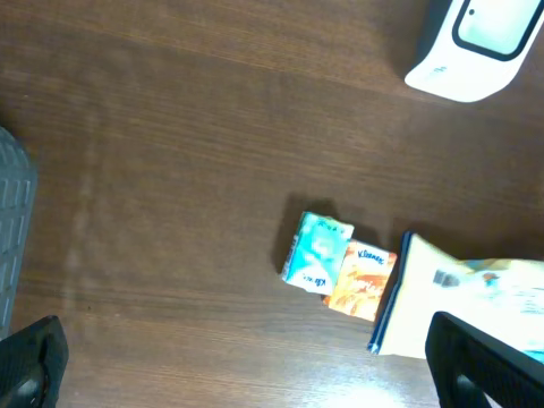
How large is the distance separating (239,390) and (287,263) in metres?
0.15

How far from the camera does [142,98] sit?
369mm

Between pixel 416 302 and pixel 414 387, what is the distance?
112 millimetres

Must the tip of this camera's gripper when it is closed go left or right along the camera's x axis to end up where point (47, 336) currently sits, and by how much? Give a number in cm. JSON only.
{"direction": "left", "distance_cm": 4.7}

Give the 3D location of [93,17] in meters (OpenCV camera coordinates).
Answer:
(-0.181, -0.188, 0.359)

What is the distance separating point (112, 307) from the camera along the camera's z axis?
1.218 feet

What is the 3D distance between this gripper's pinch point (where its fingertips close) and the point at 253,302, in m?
0.31

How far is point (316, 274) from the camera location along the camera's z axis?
37.5 centimetres

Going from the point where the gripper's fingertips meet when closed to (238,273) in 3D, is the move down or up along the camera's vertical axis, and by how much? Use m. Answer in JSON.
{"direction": "down", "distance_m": 0.040}

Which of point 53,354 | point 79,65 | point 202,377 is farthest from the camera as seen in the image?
point 202,377

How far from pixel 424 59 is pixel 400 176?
0.396 ft

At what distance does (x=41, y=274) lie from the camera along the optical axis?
0.36 m

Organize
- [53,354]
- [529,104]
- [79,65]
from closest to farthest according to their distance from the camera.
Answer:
[53,354] → [79,65] → [529,104]

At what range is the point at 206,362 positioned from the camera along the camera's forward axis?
38.8cm

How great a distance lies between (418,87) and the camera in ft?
1.36

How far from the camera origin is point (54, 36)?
354 millimetres

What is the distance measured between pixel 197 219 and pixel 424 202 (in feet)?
0.82

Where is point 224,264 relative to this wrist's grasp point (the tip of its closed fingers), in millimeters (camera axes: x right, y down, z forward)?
(-44, 30, 293)

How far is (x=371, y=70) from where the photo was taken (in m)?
0.41

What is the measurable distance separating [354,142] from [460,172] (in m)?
0.13

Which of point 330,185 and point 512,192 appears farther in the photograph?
point 512,192

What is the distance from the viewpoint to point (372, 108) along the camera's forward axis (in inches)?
16.03

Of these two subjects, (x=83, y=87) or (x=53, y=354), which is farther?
(x=83, y=87)

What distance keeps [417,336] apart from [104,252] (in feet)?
1.13

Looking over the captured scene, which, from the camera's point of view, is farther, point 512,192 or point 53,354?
point 512,192

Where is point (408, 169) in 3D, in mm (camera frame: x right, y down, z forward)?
(150, -38, 416)

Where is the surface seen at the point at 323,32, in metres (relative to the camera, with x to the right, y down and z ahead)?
(0.054, -0.183, 0.396)
